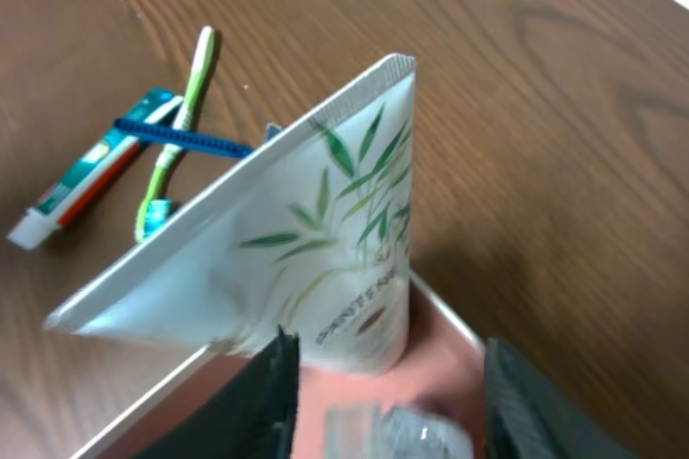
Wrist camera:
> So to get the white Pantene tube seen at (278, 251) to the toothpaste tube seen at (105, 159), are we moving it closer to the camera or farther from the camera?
farther
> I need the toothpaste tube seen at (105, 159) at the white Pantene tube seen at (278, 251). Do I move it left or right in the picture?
right
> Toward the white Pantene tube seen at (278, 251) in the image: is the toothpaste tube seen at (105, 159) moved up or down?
down
